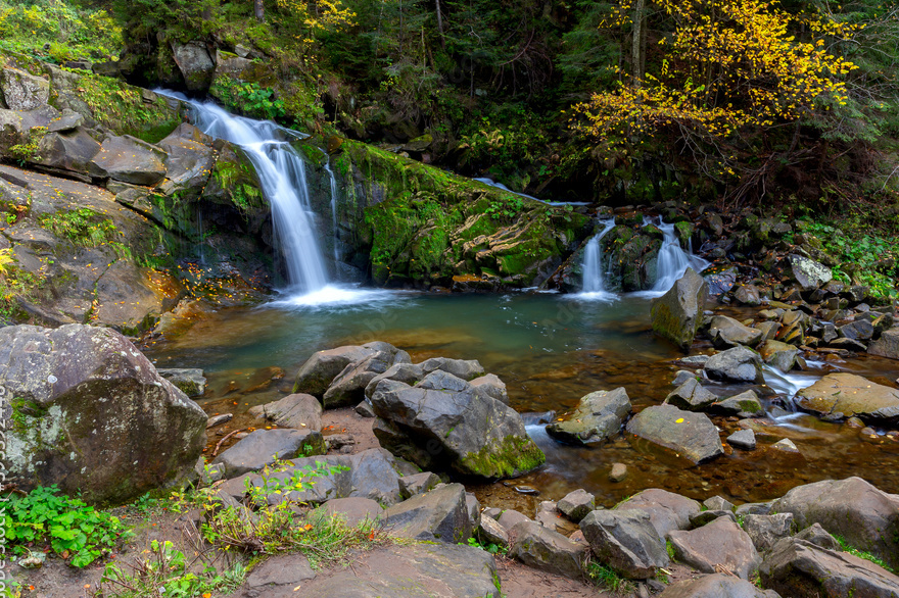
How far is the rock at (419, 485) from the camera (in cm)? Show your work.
Opposite edges: (399, 490), (439, 476)
Real size: about 36.8 cm
Apparent size = sqrt((439 - 399)^2 + (490 - 476)^2) = 42 px
Focal length: about 500 px
Distance = focal length * real size / apparent size = 500 * 36.8 / 42 = 438.1 cm
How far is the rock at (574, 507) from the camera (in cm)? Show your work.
Opposite edges: (564, 514), (590, 493)
Real size: about 29.3 cm
Apparent size = sqrt((590 - 564)^2 + (514 - 493)^2) = 33 px
Distance = focal length * real size / apparent size = 500 * 29.3 / 33 = 443.9 cm
